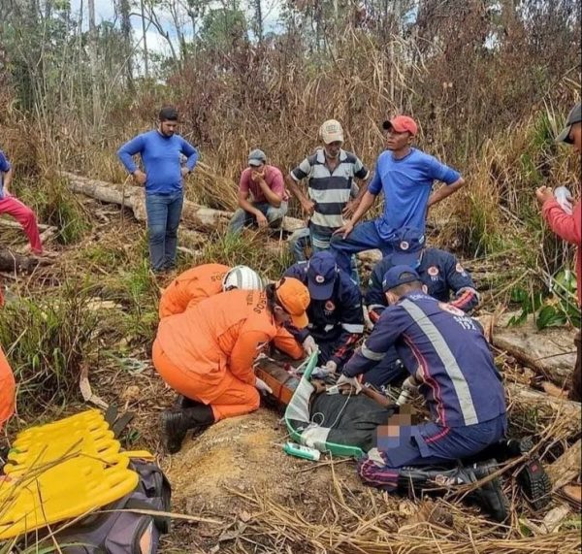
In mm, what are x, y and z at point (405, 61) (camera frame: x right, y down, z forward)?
(1260, -2360, 7027)

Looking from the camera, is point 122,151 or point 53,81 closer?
point 122,151

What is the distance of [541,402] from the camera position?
350 cm

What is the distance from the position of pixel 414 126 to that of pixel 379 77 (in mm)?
2121

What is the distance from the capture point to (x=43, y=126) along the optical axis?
28.1 feet

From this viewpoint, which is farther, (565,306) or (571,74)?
(571,74)

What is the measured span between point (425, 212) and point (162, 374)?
7.86ft

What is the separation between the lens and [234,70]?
887 cm

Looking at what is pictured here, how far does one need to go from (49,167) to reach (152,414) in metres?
4.77

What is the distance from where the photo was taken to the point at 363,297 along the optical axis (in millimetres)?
4949

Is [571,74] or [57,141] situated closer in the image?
[571,74]

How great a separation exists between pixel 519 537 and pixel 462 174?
4.62 metres

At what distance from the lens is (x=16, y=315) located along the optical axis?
4223mm

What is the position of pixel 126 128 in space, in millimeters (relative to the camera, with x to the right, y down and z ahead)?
(-2820, -2546, 11000)

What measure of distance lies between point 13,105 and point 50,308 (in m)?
6.16

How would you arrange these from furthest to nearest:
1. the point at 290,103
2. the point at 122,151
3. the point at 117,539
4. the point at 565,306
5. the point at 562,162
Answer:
the point at 290,103, the point at 122,151, the point at 562,162, the point at 565,306, the point at 117,539

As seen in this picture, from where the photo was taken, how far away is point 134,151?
6.21m

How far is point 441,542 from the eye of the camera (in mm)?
2664

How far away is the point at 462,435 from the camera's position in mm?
3080

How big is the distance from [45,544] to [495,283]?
379 centimetres

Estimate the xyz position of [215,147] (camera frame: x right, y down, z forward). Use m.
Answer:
(-1.03, -1.76, 8.77)

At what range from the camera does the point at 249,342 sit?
373cm

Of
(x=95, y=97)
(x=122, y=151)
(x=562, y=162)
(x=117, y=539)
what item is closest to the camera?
(x=117, y=539)
